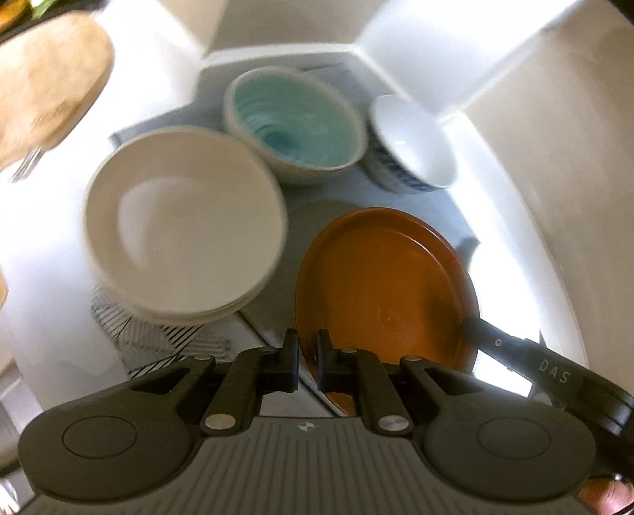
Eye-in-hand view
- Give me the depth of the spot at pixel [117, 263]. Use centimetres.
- Approx. 16.1 centimeters
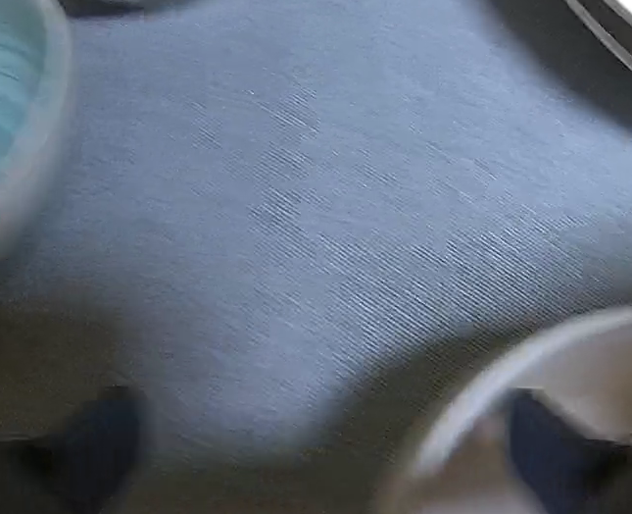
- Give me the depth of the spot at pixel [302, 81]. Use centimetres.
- Approx. 23.6 centimeters
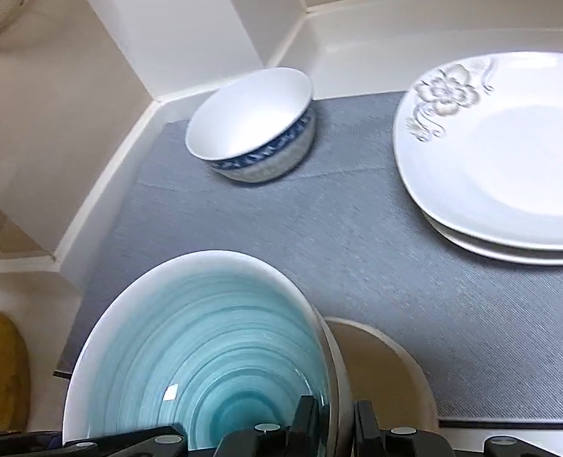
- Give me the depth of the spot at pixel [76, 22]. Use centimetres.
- Approx. 39.5 centimeters
